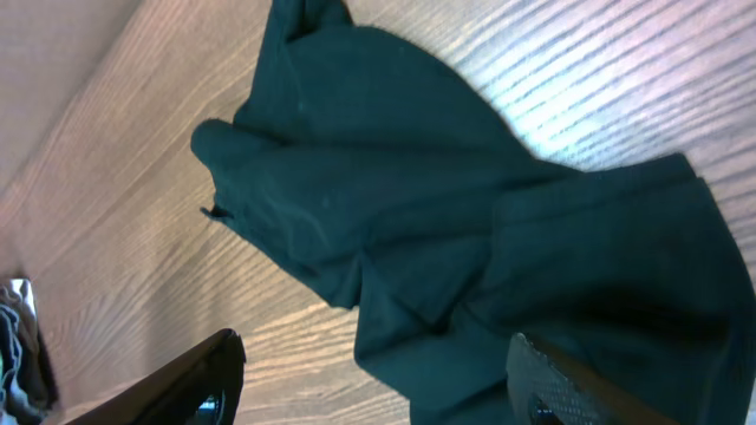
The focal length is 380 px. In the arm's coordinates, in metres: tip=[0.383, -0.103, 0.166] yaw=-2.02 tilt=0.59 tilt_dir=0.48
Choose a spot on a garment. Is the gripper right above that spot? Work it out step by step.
Garment: at (481, 243)
Going straight down, the gripper lands at: (492, 252)
Gap right in the picture ~ -0.007 m
Gap up in the picture ~ 0.005 m
Picture right, in the arm's axes = (cos(yaw), sin(yaw)) = (cos(-2.02), sin(-2.02)) = (-0.434, -0.901)
Picture up, in the arm's axes = (-sin(yaw), cos(yaw)) = (0.901, -0.434)
Move = gap right * picture right + gap up * picture up = -0.007 * (-0.434, -0.901) + 0.005 * (0.901, -0.434) = (0.008, 0.004) m
New position = tip + move = (0.383, -0.103) + (0.008, 0.004) = (0.391, -0.099) m
Length of the move = sqrt(0.008**2 + 0.004**2) = 0.009 m
Lined up (within 0.02 m)? 0.009 < 0.02, so yes
